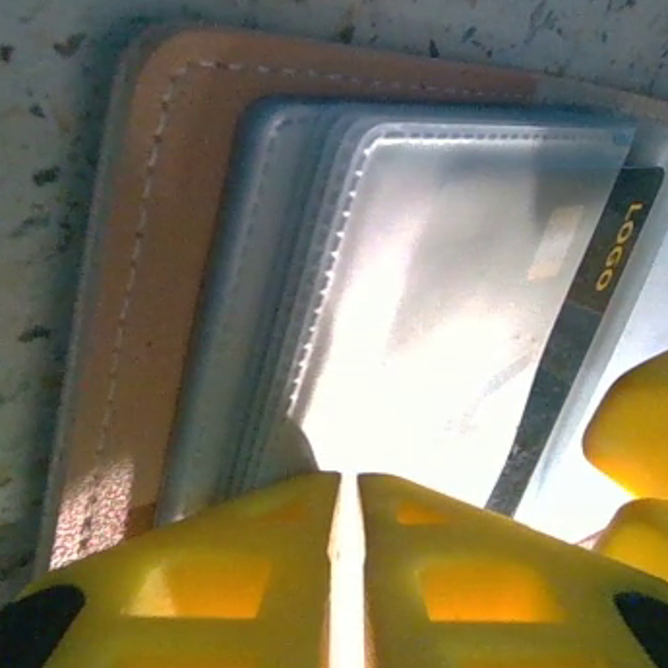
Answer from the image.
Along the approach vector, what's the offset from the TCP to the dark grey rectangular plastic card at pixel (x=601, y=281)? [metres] 0.033
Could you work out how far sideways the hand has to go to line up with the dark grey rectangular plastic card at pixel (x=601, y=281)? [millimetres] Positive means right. 39
